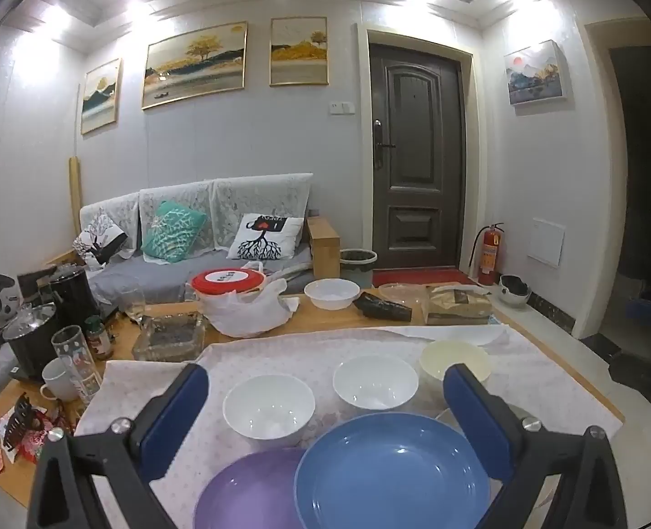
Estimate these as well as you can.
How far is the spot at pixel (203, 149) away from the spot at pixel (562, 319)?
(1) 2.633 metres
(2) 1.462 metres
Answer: 1
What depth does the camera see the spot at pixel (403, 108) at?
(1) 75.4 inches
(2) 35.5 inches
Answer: 1
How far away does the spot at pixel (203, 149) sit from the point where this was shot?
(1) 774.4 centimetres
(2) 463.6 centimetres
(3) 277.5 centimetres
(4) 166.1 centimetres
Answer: 4
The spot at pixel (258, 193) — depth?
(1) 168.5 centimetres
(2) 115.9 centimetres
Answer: 1
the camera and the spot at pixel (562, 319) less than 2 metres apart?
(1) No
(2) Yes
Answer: 2
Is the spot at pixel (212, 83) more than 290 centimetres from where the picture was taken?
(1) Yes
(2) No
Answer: 2
